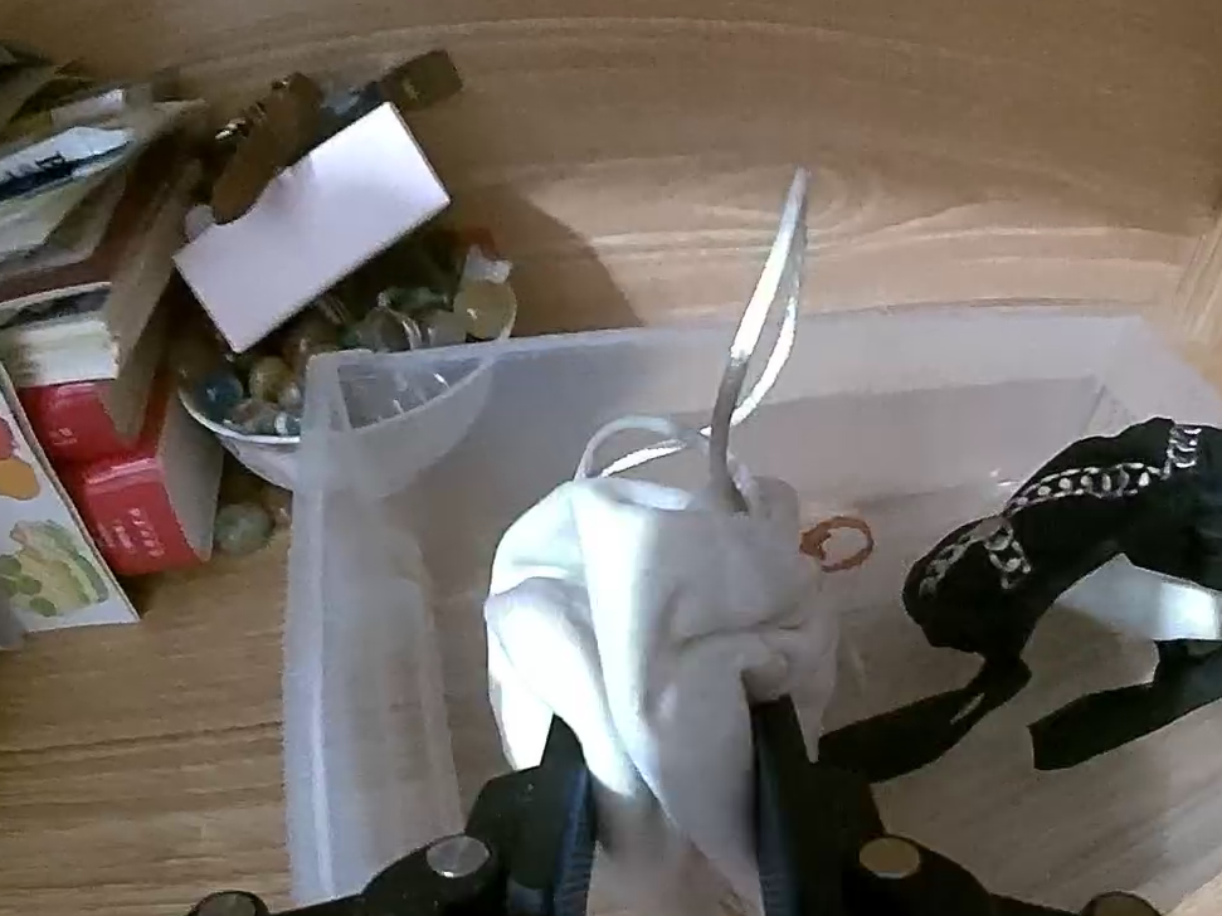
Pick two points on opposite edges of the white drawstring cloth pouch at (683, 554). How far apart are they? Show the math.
Actual size ~ 4.7 cm
Endpoints: (493, 567), (799, 547)
Apparent size = sqrt((799 - 493)**2 + (567 - 547)**2) = 307 px
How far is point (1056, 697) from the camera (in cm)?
20.6
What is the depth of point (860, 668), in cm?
20.8
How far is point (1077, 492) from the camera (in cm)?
13.8
